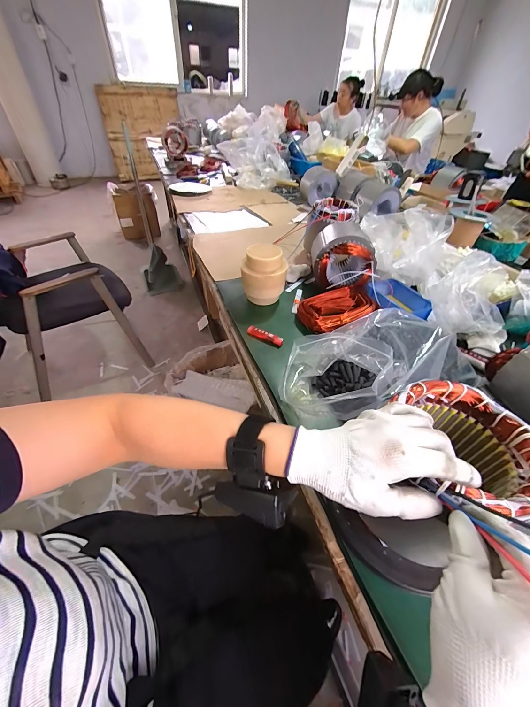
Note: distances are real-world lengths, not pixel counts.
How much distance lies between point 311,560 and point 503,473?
92.7cm

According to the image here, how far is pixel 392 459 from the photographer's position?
0.687 ft

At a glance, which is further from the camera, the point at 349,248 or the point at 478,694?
the point at 349,248

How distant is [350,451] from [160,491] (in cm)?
113.6

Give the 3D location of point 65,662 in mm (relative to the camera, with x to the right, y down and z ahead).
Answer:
(-132, 204, 180)

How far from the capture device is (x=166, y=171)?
6.501 ft

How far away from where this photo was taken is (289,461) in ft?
0.774

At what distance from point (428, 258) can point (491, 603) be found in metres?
0.704

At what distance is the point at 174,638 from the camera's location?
383 millimetres

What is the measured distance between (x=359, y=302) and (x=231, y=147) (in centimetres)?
174.7

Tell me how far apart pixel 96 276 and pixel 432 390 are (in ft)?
4.322

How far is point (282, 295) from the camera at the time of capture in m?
0.749

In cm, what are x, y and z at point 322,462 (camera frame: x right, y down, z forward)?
(4.7, 9.0, 23.0)

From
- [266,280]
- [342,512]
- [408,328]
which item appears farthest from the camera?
[266,280]

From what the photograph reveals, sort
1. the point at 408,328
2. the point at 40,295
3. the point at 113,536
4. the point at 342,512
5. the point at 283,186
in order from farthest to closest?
the point at 283,186
the point at 40,295
the point at 408,328
the point at 113,536
the point at 342,512

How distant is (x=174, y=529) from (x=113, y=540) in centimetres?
10.0

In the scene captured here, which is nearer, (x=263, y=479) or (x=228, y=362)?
(x=263, y=479)

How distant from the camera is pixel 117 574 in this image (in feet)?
1.221

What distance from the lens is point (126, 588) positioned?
360mm

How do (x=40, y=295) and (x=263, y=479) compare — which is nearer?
(x=263, y=479)

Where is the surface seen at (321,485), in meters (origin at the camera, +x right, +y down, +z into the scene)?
(0.046, 0.109, 0.228)

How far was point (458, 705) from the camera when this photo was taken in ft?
0.497

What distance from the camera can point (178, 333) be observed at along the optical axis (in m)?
1.973
